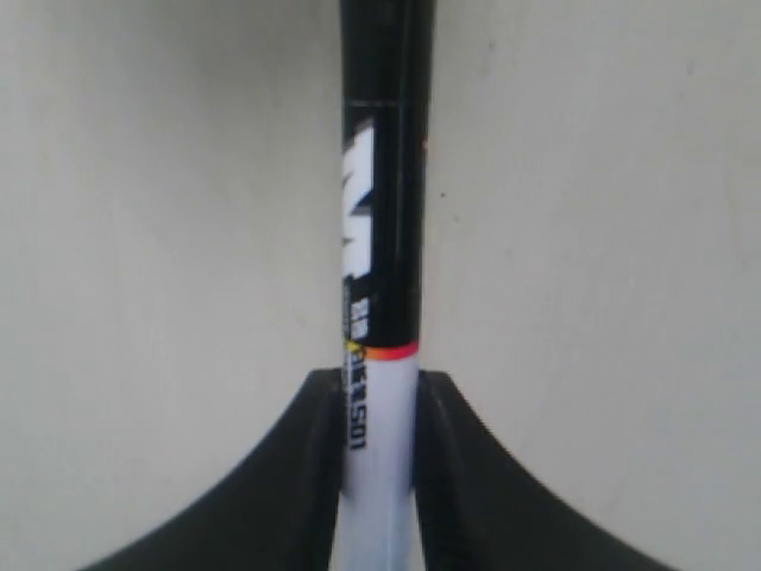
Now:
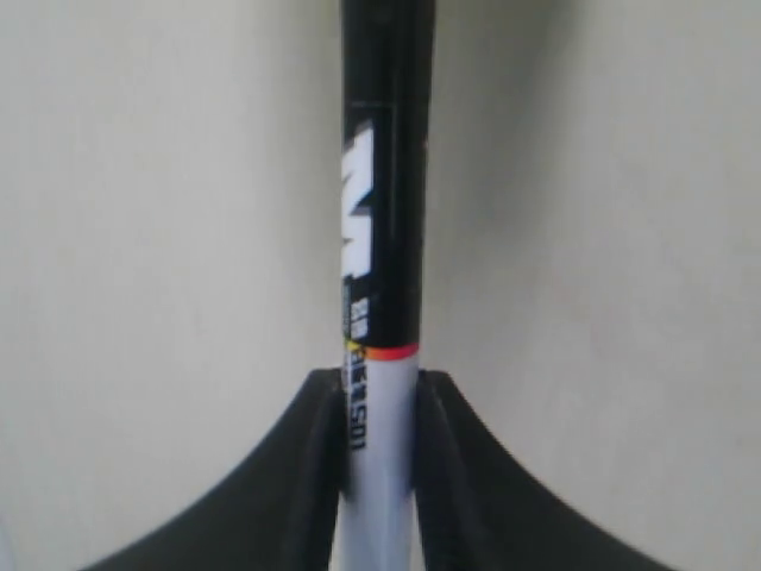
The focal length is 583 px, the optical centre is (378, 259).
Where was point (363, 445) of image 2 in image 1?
moved
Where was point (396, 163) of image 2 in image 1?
moved
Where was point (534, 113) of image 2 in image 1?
out of view
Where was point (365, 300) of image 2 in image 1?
moved
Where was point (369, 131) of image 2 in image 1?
moved
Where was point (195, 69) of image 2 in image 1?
out of view
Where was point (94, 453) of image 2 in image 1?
out of view
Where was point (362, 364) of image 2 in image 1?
moved
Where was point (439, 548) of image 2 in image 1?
on the gripper
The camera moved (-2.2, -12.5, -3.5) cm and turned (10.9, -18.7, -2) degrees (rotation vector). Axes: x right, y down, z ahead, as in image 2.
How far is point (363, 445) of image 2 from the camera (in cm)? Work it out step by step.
In image 1: it moved, so can't triangulate
Depth by eye: about 9.8 cm
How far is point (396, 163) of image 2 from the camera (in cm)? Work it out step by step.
In image 1: it moved, so can't triangulate
Depth by eye: about 8.5 cm
